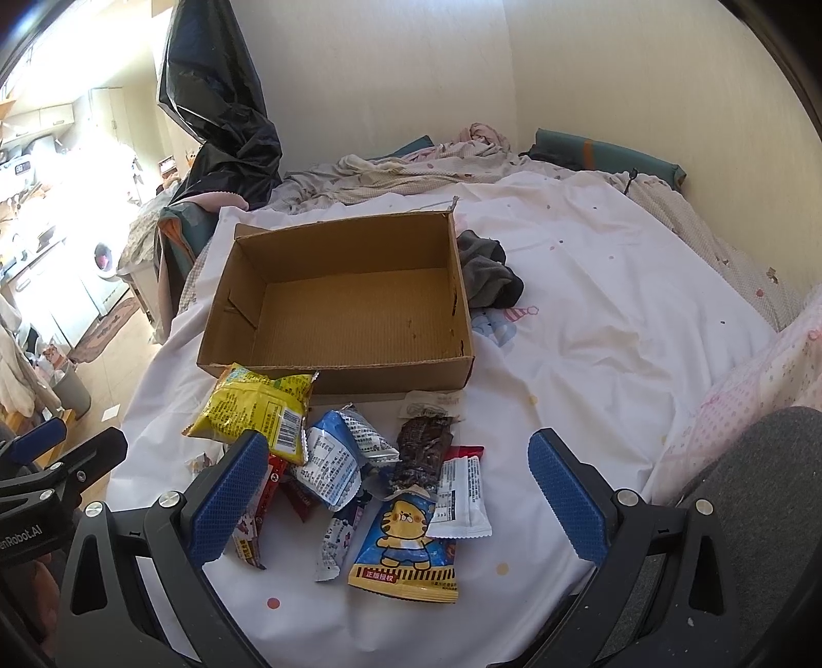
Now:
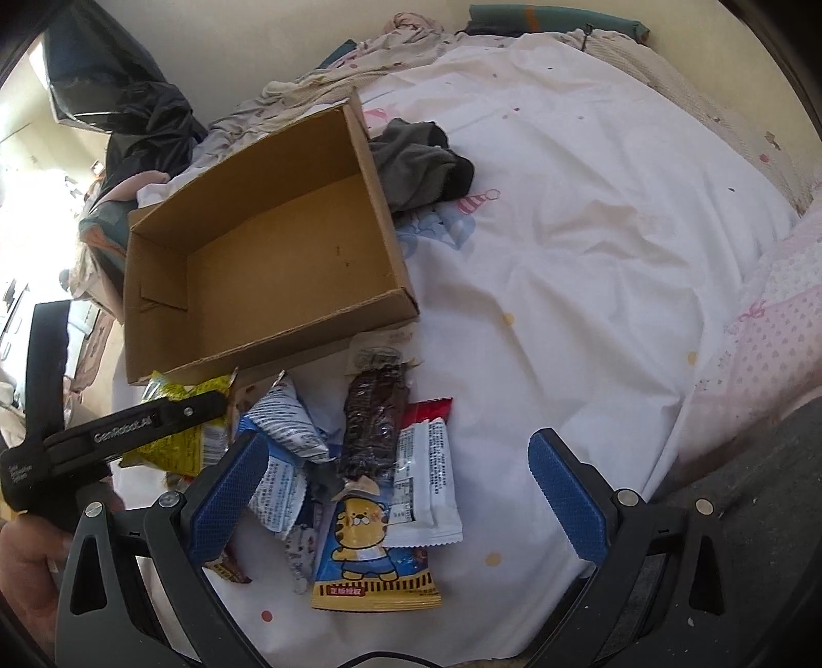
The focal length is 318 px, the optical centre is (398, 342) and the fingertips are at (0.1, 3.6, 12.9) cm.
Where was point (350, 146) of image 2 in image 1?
[447, 247]
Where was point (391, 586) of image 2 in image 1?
[421, 575]
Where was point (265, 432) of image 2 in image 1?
[349, 428]
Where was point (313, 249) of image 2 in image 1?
[386, 317]
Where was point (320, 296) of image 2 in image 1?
[386, 355]
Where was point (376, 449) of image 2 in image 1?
[426, 469]
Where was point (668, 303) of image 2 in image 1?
[651, 403]
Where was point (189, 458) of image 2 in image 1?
[266, 432]
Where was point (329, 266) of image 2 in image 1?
[399, 333]
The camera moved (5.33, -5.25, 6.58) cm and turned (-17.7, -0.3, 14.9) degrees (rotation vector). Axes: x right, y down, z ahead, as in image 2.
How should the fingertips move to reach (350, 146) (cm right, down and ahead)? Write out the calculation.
In image 1: (447, 247)
Lens distortion: too large to triangulate
Depth ~ 26.5 cm
Right of the camera ~ -4.7 cm
Down from the camera ~ -19.1 cm
From the fingertips = (right, down, depth) - fingertips = (-4.7, -19.1, 26.5) - (0.1, 3.6, 12.9) = (-4.8, -22.7, 13.6) cm
Between the fingers? no
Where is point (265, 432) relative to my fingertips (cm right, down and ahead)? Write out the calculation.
In image 1: (349, 428)
Lens distortion: too large to triangulate
Depth ~ 17.5 cm
Right of the camera ~ -8.0 cm
Down from the camera ~ 5.4 cm
From the fingertips = (right, down, depth) - fingertips = (-8.0, 5.4, 17.5) - (0.1, 3.6, 12.9) = (-8.1, 1.8, 4.6) cm
Between the fingers? no
